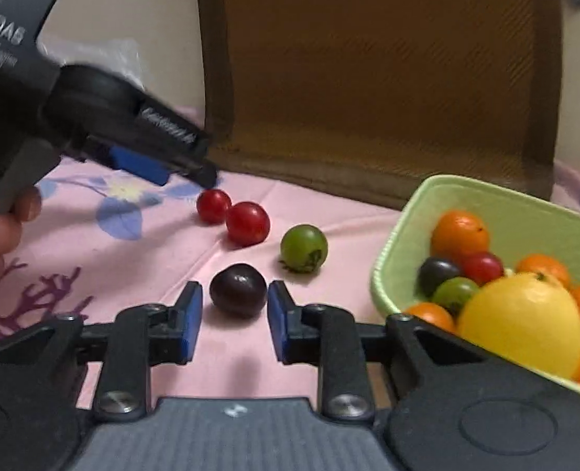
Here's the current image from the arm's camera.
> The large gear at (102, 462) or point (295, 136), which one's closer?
I can't tell, because I don't see any large gear.
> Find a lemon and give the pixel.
(523, 323)
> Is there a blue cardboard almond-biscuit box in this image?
no
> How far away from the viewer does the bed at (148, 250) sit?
9.7 inches
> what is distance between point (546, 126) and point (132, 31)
19.5 inches
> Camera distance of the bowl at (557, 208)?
9.1 inches
